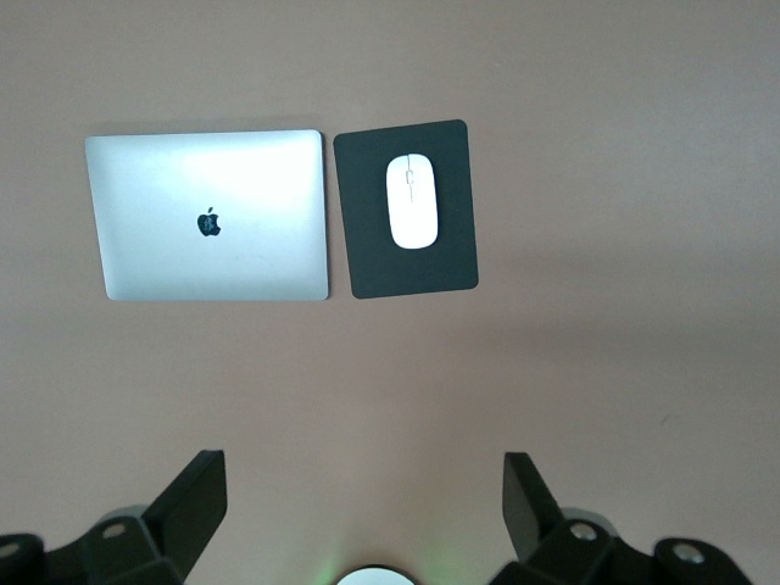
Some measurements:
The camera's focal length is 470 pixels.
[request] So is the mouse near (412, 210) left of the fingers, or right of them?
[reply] right
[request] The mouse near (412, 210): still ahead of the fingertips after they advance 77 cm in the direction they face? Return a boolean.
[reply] False
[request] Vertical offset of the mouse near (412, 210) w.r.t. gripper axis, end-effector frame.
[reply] Approximately 13.2 cm up.
